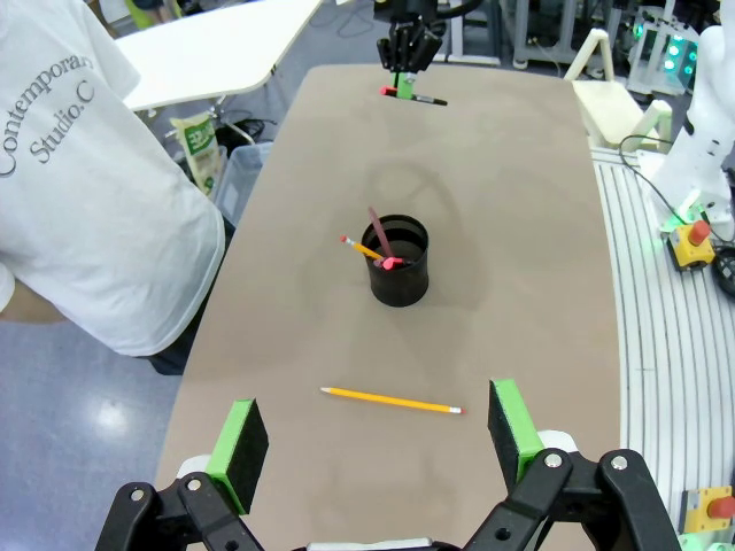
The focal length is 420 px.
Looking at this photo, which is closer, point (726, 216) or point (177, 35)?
point (726, 216)

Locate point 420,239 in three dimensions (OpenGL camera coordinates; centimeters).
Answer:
(6.5, 5.6, -51.9)

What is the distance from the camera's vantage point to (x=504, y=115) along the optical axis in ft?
2.42

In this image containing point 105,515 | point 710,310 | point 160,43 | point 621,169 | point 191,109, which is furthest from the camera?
point 191,109

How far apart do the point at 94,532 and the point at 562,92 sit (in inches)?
87.38

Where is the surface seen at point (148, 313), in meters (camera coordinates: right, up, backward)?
(-0.387, -0.053, -0.662)

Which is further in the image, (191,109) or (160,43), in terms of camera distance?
(191,109)

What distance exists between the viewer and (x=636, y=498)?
74mm

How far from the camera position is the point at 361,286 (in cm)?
59.4

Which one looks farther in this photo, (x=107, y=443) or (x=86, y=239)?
(x=107, y=443)

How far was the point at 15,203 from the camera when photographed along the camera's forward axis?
37.9 cm

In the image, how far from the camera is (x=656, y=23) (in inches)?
69.35

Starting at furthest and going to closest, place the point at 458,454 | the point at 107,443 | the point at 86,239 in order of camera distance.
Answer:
the point at 107,443, the point at 86,239, the point at 458,454

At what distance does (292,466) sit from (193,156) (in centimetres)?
169.5

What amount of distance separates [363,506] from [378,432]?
0.312 ft

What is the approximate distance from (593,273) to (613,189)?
0.36 metres

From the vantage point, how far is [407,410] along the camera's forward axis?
1.643 ft

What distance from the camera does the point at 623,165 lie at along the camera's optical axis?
32.00 inches

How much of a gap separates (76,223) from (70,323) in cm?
177.5

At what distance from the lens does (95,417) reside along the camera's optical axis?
1.53 m

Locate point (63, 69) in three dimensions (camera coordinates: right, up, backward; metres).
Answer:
(-0.399, 0.281, -0.386)

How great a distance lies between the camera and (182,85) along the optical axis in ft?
3.15

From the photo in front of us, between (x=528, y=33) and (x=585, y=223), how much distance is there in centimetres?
223.1
